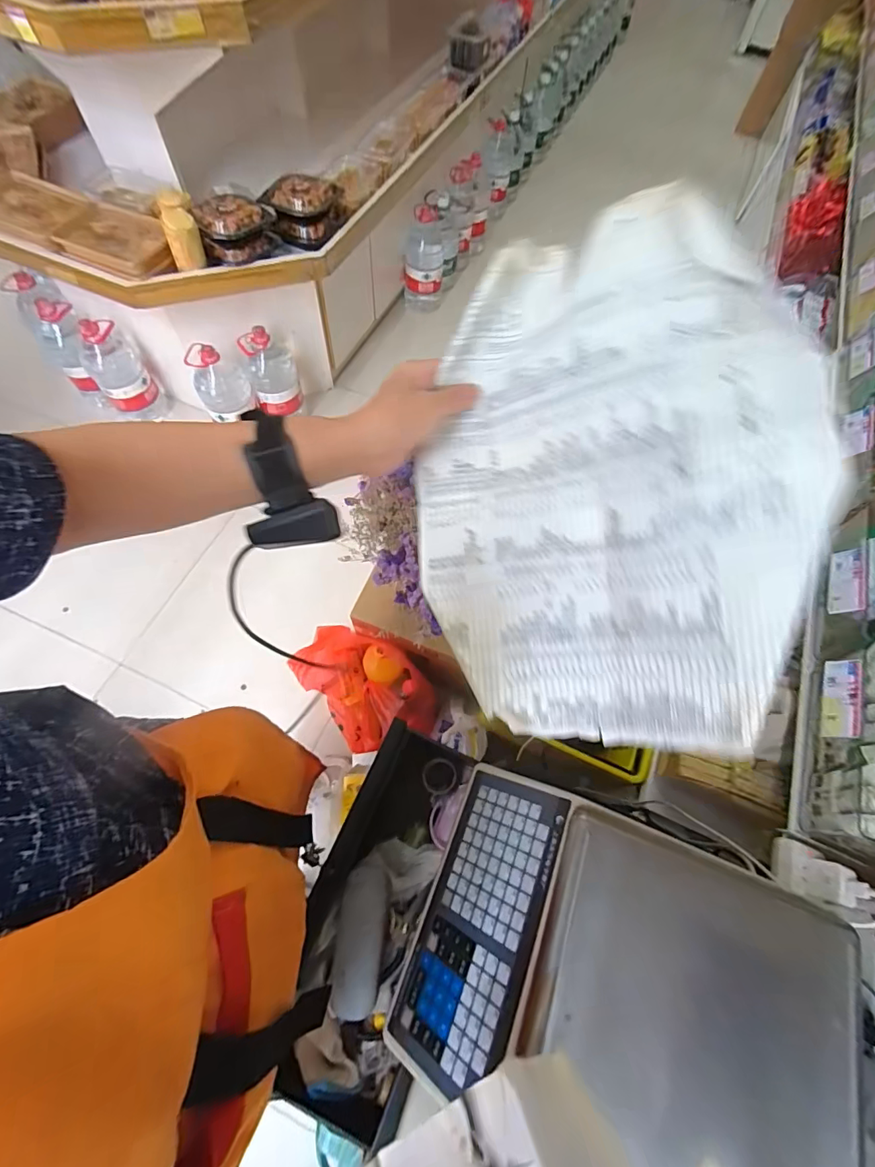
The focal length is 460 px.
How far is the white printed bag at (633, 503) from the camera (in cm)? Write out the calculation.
Edge pixels: (665, 182), (665, 751)
Actual size: about 42.6 cm
Apparent size = 751 - 182 = 569 px
Distance = focal length * actual size / apparent size = 460 * 42.6 / 569 = 34.4 cm
